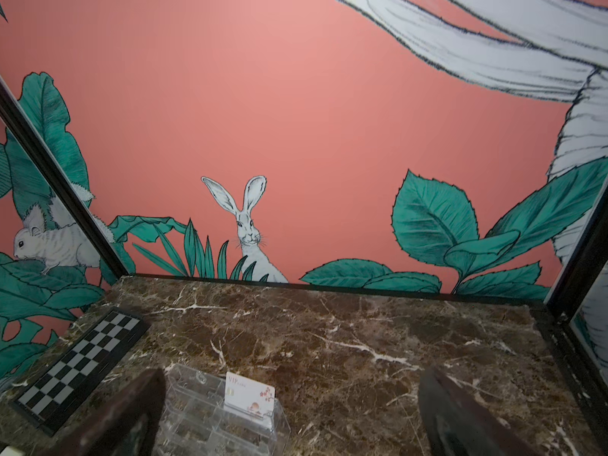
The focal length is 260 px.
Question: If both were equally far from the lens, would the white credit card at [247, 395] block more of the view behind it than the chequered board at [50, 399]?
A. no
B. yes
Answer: A. no

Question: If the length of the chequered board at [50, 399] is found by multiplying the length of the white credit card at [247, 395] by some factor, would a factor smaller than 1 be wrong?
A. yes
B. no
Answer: A. yes

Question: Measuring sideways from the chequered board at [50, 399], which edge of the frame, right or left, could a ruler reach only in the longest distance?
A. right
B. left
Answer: A. right

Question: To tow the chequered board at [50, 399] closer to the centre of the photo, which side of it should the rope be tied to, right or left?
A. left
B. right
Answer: B. right

